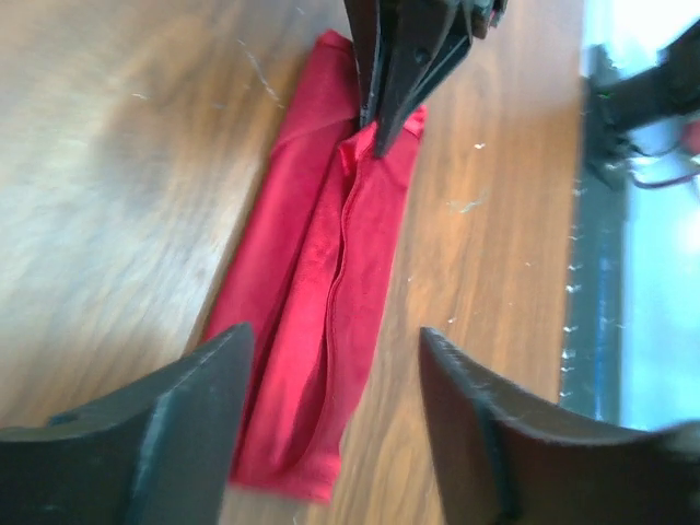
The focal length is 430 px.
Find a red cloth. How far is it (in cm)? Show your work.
Pixel: (307, 279)
Edges: (247, 485), (356, 126)
Apparent size = sqrt((356 - 247)^2 + (485 - 126)^2) = 375 px
Physical size ≈ 19.8 cm
Distance from the camera = focal length * physical size / apparent size = 430 * 19.8 / 375 = 22.7 cm
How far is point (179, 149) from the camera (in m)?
0.195
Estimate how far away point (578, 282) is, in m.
0.426
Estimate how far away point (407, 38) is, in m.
0.186
